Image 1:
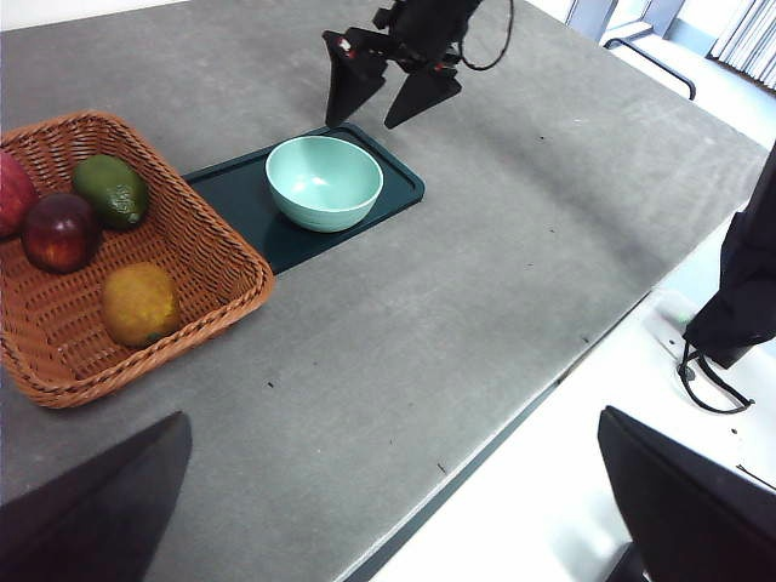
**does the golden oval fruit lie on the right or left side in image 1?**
left

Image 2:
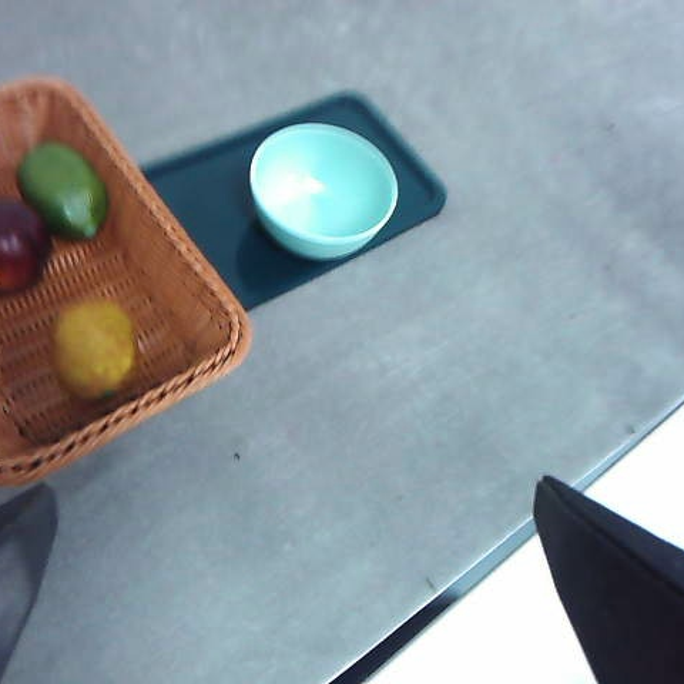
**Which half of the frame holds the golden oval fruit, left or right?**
left

